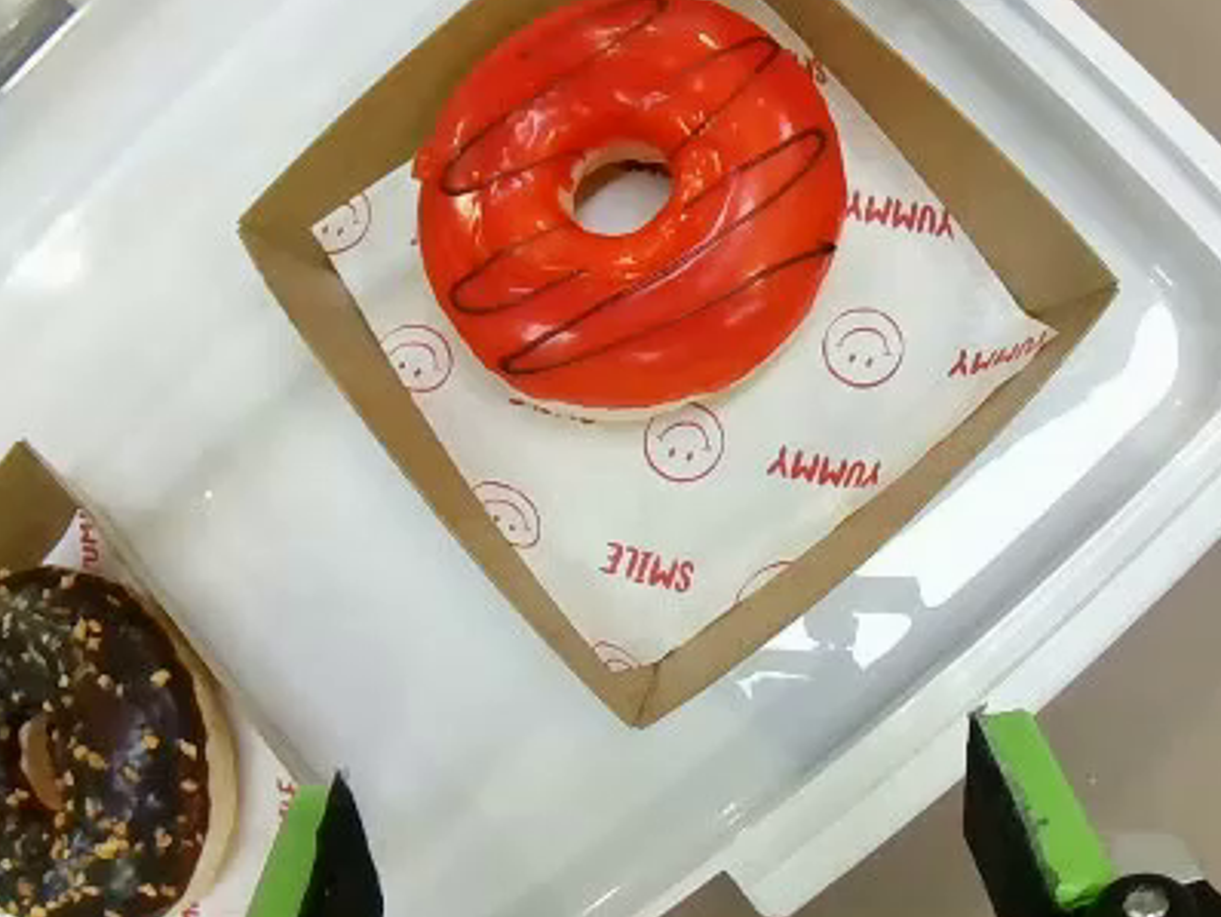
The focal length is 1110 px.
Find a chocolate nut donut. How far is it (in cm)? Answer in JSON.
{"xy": [75, 743], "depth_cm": 21.7}
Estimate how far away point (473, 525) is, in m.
0.227
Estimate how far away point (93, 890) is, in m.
0.213
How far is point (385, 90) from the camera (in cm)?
24.0
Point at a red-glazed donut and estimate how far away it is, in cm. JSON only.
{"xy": [664, 314], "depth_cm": 21.6}
